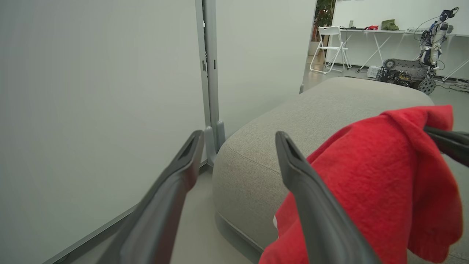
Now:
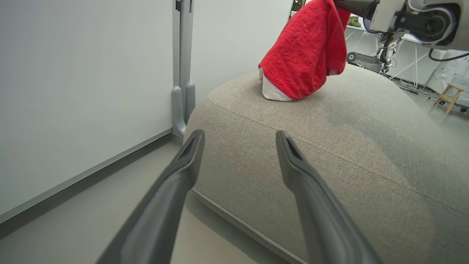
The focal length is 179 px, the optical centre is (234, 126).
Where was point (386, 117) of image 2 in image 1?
hidden
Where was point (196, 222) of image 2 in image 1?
[226, 244]
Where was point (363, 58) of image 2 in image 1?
[404, 64]
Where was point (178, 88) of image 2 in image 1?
[209, 127]
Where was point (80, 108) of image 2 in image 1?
[139, 155]
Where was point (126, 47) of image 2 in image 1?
[168, 107]
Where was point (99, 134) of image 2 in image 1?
[152, 171]
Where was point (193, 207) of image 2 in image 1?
[224, 231]
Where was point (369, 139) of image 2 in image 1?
hidden
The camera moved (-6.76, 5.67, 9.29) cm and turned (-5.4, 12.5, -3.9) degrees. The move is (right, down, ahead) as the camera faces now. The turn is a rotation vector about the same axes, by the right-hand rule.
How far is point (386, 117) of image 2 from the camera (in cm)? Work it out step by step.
Same point in image 1: hidden, so can't triangulate
Estimated depth ≈ 33.3 cm
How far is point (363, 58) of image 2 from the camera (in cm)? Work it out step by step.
Same point in image 1: (404, 64)
Lens distortion: too large to triangulate
Estimated depth ≈ 221.5 cm
